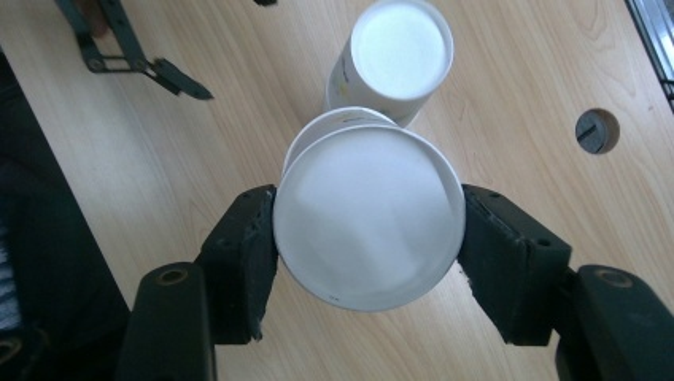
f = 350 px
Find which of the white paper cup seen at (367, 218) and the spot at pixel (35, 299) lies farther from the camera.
spot at pixel (35, 299)
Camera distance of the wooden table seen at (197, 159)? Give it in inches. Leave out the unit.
13.4
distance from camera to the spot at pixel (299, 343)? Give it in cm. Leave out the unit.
34.7
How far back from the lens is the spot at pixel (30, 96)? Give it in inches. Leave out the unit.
13.1
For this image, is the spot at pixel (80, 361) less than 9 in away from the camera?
no
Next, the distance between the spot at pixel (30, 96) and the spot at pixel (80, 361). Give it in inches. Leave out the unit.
11.4
